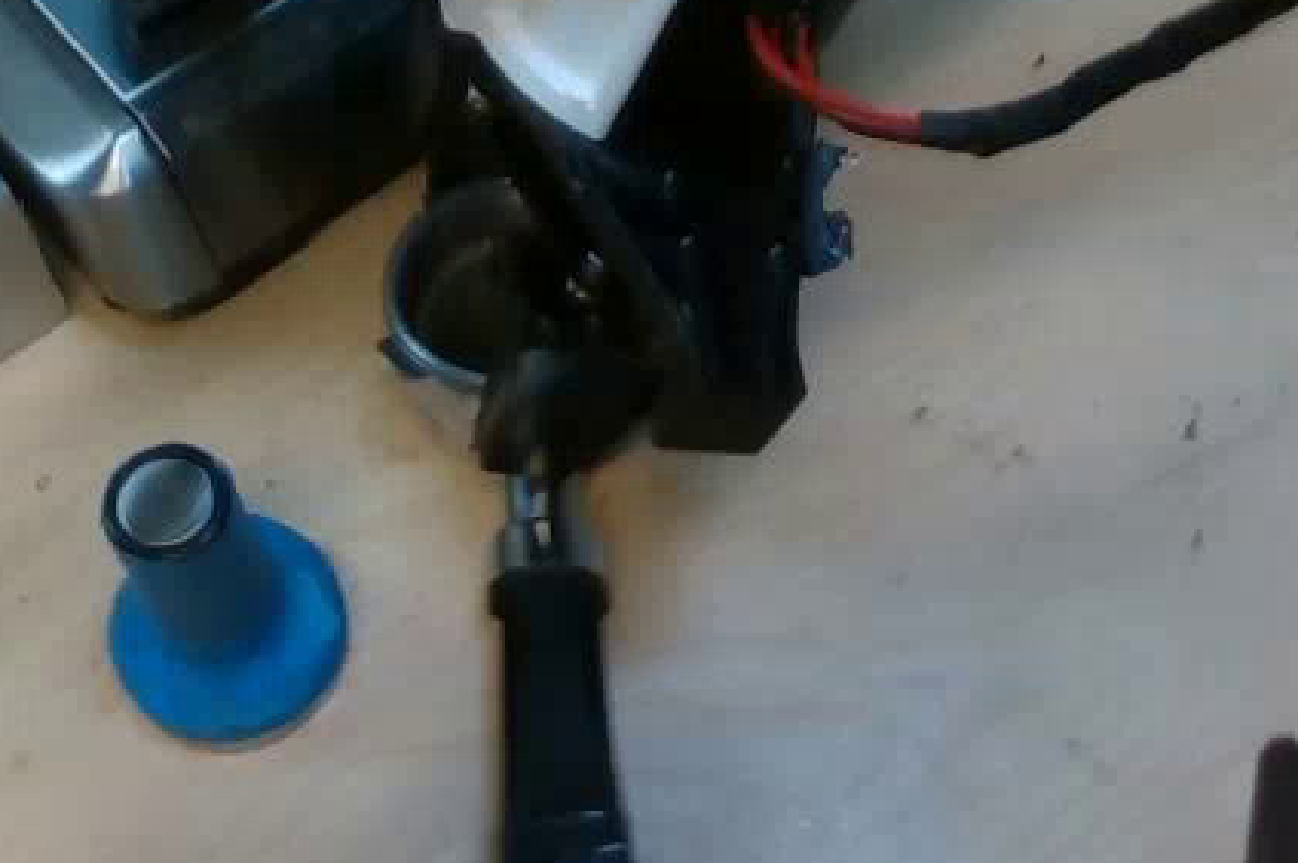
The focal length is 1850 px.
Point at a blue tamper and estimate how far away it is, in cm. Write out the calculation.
Pixel: (215, 613)
Endpoints: (115, 597), (338, 587)
Size in pixels = sqrt((338 - 115)^2 + (597 - 587)^2) = 223 px
Actual size ≈ 4.6 cm
Depth = focal length * actual size / size in pixels = 1850 * 4.6 / 223 = 38.2 cm
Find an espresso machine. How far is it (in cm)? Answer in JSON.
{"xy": [65, 44], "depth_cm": 40.6}
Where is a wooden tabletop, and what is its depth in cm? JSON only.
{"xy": [984, 478], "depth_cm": 40.7}
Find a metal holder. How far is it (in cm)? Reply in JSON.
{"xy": [448, 295], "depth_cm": 40.1}
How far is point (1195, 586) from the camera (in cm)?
39.3
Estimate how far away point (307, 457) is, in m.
0.42
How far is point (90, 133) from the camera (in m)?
0.40
